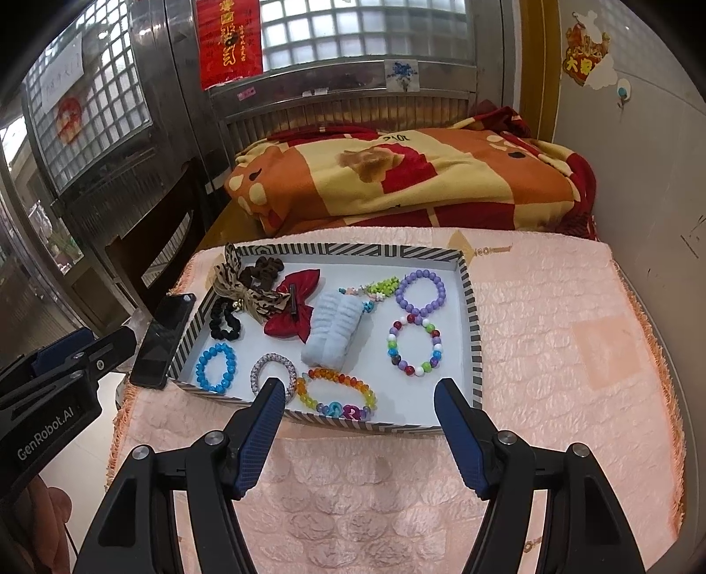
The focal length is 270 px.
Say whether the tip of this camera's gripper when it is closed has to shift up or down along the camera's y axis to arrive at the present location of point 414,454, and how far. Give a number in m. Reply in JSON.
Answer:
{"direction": "down", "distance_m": 0.091}

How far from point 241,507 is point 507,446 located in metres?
0.246

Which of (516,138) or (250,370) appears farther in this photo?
(516,138)

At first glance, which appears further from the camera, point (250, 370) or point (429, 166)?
point (429, 166)

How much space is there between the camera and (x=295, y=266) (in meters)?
0.383

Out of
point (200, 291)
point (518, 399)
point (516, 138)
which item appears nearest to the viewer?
point (518, 399)

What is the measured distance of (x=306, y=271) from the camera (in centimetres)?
35.0

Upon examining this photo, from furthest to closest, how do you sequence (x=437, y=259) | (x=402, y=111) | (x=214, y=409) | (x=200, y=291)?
(x=402, y=111) > (x=200, y=291) > (x=437, y=259) > (x=214, y=409)

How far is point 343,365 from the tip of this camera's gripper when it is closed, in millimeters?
140

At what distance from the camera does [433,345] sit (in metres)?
0.285

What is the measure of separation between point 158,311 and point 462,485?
1.526 ft

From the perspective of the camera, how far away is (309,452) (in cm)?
22.7

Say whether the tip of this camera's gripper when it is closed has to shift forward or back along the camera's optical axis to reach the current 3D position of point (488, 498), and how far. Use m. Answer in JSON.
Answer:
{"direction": "back", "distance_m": 0.072}

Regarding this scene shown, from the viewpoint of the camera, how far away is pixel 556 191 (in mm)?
312

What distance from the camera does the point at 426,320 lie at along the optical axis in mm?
300

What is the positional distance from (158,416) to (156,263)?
1.117 ft

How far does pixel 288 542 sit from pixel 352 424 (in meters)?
0.131

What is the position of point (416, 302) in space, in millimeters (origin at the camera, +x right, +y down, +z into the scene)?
(73, -12, 325)

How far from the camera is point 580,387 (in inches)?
8.96

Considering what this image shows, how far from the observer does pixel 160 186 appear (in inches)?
23.48

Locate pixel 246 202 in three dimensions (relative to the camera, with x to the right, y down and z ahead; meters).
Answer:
(-0.169, -0.172, 0.374)

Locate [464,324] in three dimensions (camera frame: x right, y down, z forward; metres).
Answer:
(0.122, 0.013, 0.288)

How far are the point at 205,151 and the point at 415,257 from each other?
0.622 meters

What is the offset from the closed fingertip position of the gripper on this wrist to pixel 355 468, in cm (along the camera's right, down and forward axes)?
(-0.1, 10.2, 8.6)

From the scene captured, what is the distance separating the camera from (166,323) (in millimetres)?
336

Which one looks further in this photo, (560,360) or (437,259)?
(437,259)

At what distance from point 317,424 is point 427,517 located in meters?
0.136
